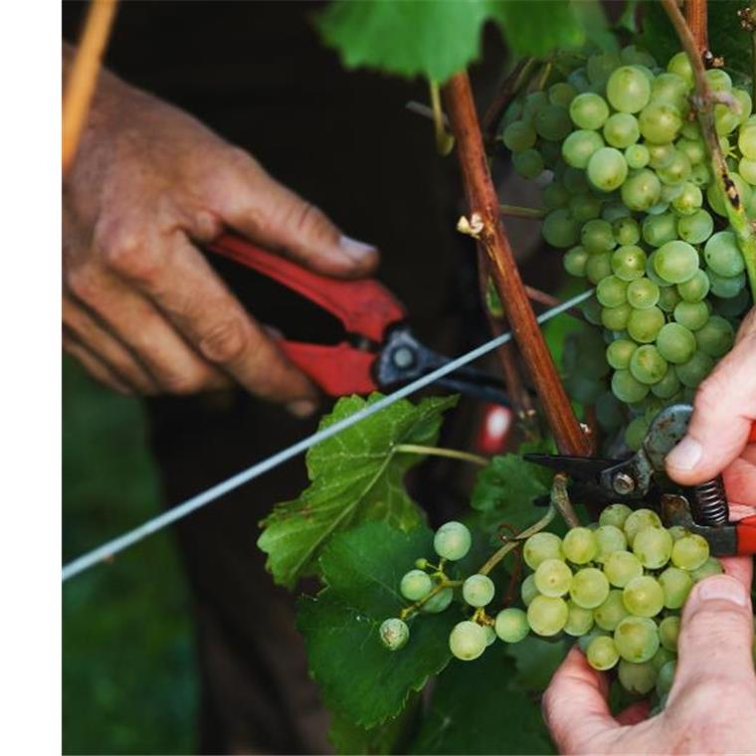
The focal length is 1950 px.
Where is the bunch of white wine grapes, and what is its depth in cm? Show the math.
Position in the image: (645, 220)
Endpoints: (624, 50), (638, 441)
Span in the image = √((638 − 624)² + (441 − 50)²) = 391 px
Actual span ≈ 15.5 cm
Distance = focal length × actual span / span in the image = 1950 × 15.5 / 391 = 77.3 cm
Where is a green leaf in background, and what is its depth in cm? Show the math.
Position in the image: (359, 619)
Endpoints: (353, 741), (375, 521)
Span in the image = √((375 − 353)² + (741 − 521)²) = 221 px
Actual span ≈ 9.0 cm
Distance = focal length × actual span / span in the image = 1950 × 9.0 / 221 = 79.4 cm
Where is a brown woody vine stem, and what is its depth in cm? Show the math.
Position in the image: (508, 269)
Endpoints: (447, 86), (569, 453)
Span in the image = √((569 − 447)² + (453 − 86)²) = 387 px
Actual span ≈ 15.4 cm
Distance = focal length × actual span / span in the image = 1950 × 15.4 / 387 = 77.6 cm
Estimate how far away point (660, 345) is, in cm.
77.9
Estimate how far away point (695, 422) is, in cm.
74.6
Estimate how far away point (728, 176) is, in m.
0.741
